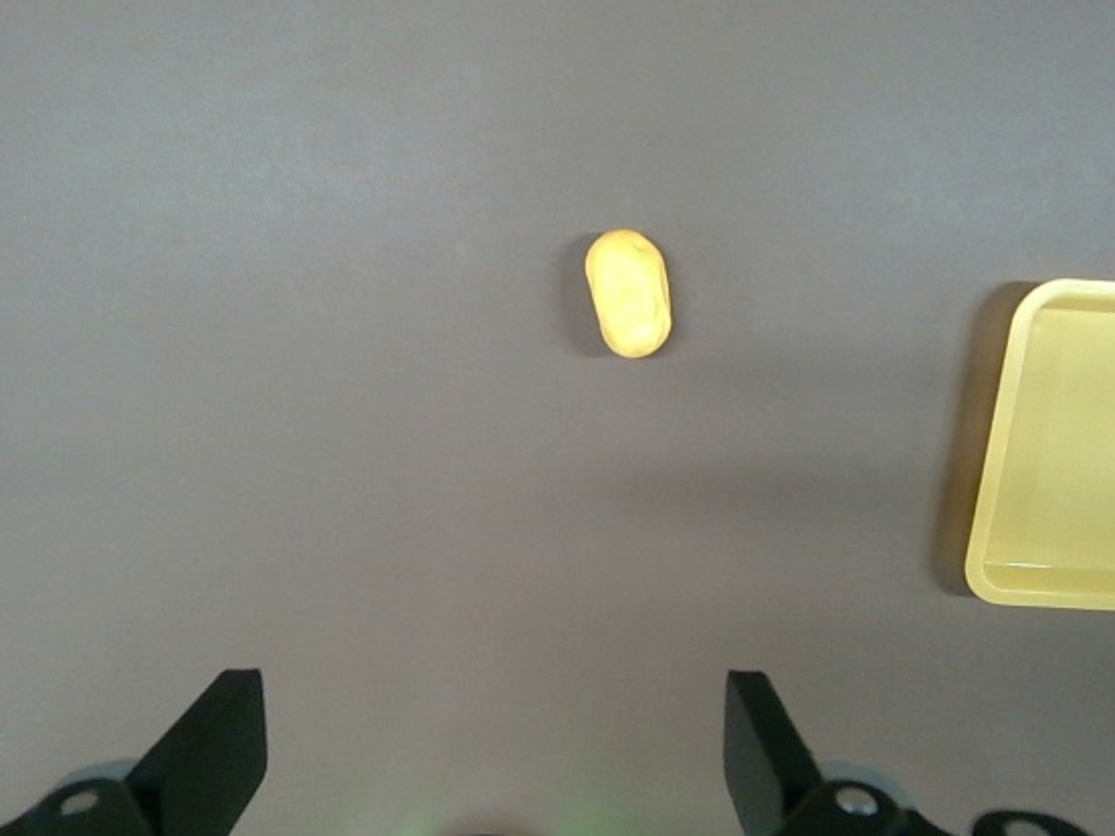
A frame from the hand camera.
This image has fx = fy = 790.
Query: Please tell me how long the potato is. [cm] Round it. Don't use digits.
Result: nine centimetres
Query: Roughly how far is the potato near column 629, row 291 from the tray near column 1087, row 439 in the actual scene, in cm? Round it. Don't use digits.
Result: forty centimetres
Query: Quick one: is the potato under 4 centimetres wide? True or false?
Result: false
